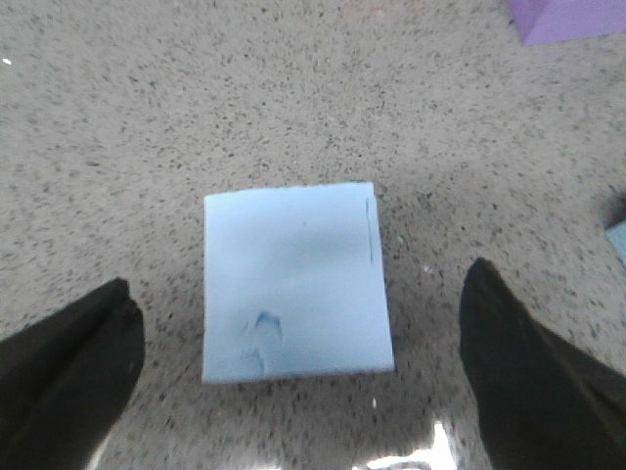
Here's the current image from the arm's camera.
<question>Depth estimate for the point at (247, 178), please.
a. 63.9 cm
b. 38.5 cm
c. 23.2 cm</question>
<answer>c</answer>
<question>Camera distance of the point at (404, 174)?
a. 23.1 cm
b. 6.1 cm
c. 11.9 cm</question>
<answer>a</answer>
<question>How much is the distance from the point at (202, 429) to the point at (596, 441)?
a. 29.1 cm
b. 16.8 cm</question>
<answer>b</answer>
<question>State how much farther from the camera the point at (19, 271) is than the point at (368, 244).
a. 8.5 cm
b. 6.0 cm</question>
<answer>b</answer>
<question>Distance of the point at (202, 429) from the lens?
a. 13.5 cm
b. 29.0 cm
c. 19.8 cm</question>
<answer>c</answer>
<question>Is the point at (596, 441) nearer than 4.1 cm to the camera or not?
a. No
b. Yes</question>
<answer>a</answer>
